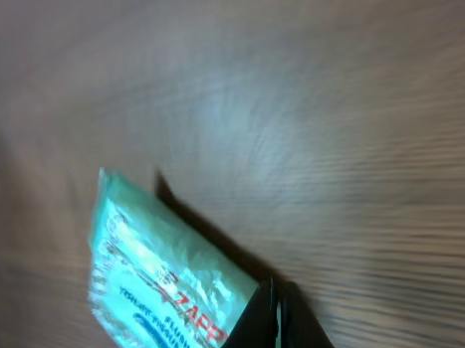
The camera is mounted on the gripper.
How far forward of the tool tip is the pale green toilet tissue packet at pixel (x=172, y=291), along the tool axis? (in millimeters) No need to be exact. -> 29 mm
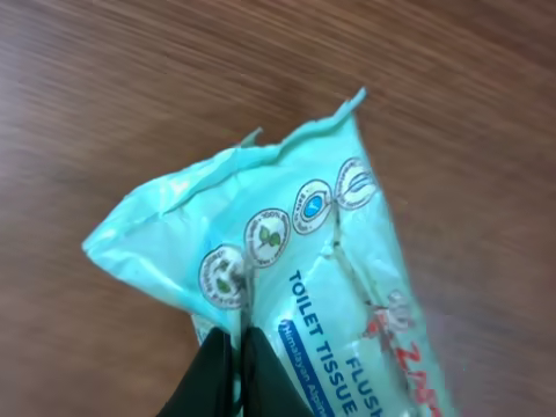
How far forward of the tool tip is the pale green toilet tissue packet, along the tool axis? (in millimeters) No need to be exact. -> 18 mm
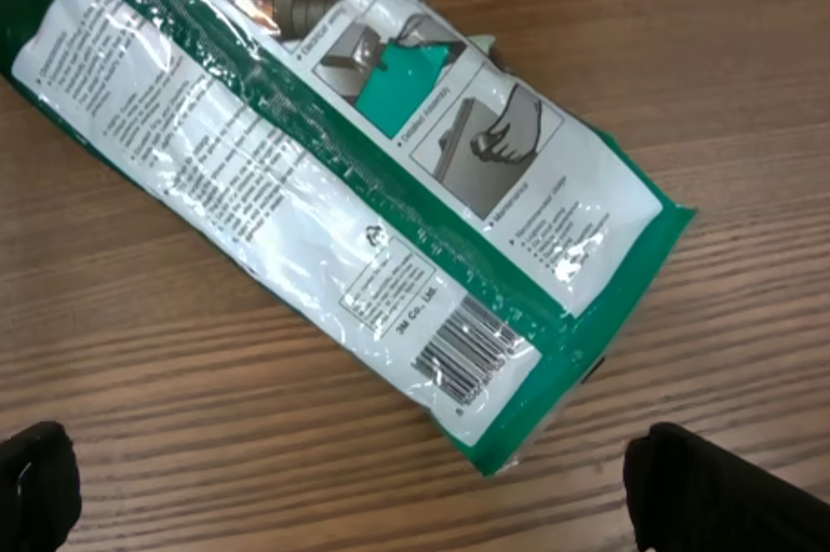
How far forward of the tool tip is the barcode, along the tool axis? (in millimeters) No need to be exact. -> 119 mm
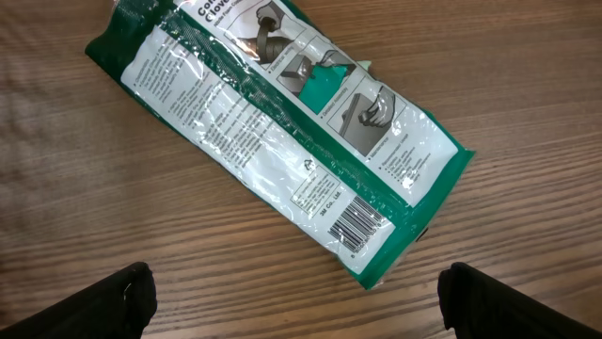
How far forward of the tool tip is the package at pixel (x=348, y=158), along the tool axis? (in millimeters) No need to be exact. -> 135 mm
